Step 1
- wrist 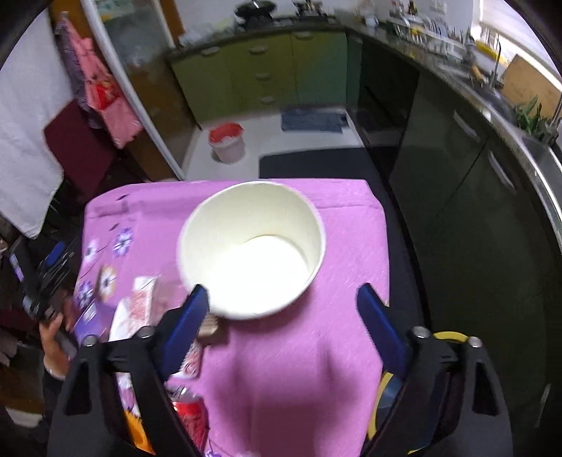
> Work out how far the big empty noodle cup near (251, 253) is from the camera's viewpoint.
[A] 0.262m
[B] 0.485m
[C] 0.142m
[A] 0.262m
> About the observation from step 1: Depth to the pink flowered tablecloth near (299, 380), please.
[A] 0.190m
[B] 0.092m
[A] 0.190m
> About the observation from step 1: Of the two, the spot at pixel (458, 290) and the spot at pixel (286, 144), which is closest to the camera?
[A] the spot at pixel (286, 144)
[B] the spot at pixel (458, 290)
[B] the spot at pixel (458, 290)
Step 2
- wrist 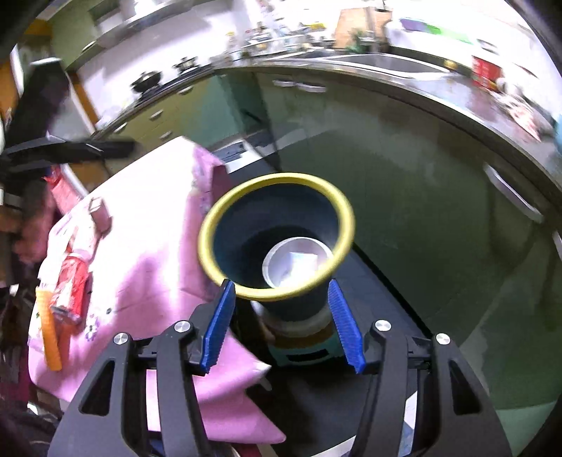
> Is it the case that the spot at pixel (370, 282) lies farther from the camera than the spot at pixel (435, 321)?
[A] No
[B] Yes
[B] Yes
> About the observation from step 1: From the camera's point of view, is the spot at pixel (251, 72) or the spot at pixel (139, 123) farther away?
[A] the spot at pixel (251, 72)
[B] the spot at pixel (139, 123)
[A] the spot at pixel (251, 72)
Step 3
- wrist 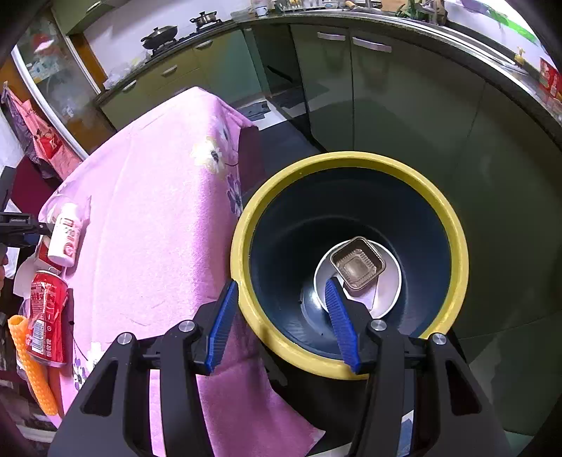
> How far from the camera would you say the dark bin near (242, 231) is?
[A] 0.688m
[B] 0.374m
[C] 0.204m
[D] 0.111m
[C] 0.204m
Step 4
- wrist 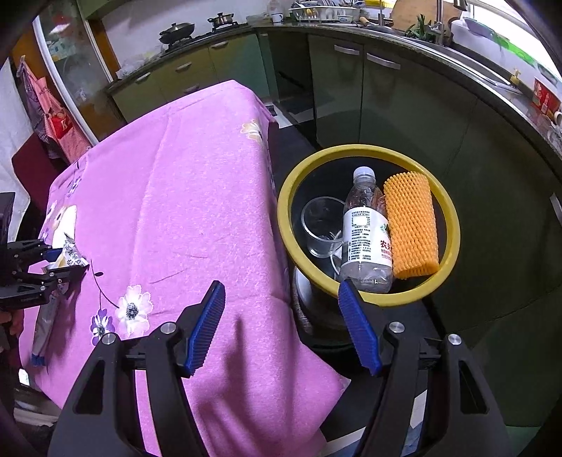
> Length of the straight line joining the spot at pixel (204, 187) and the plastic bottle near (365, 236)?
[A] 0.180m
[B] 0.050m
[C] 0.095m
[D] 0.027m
[A] 0.180m
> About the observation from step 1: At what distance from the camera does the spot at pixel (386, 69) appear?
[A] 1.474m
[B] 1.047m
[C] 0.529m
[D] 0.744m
[D] 0.744m
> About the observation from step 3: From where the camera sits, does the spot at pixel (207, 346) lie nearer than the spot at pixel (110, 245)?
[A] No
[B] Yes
[B] Yes
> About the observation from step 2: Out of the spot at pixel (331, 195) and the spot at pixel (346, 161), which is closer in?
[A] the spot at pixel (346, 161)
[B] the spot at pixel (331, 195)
[B] the spot at pixel (331, 195)
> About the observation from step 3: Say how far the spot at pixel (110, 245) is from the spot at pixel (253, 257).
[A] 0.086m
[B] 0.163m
[B] 0.163m
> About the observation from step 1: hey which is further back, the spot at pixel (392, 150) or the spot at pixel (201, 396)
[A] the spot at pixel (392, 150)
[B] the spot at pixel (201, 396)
[A] the spot at pixel (392, 150)
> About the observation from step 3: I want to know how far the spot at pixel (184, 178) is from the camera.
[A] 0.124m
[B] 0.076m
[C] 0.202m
[C] 0.202m
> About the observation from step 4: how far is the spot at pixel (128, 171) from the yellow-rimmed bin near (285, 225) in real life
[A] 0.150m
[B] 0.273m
[B] 0.273m
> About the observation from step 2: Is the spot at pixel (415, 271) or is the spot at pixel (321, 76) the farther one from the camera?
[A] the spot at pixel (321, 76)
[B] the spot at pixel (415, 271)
[B] the spot at pixel (415, 271)
